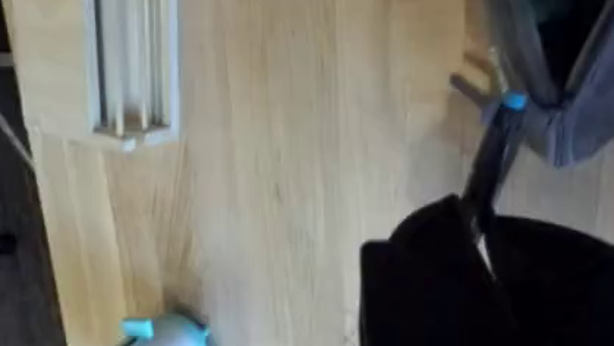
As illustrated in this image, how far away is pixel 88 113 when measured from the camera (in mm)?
426

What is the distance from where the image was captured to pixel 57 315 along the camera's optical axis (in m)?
1.900

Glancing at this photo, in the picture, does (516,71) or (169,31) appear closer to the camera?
(516,71)

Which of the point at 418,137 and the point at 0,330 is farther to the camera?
the point at 0,330

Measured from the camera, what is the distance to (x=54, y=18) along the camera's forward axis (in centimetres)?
41.6

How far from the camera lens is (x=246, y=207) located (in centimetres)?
45.7

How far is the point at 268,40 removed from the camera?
1.356ft

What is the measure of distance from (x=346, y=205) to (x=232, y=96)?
5.03 inches

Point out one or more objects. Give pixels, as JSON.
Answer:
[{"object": "dark blue-tipped pen", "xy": [493, 145]}]

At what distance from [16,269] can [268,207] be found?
1.795m

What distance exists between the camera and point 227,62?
0.432 metres

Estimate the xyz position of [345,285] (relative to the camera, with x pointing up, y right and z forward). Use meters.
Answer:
(-0.092, 0.032, 0.435)

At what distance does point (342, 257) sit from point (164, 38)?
0.225 m

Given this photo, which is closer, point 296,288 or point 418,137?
point 418,137

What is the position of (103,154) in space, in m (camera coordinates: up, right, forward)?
(0.016, -0.185, 0.507)

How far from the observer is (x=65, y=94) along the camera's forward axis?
432 millimetres

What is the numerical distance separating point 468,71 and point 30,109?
34.6 cm

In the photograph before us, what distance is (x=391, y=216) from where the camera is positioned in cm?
40.5
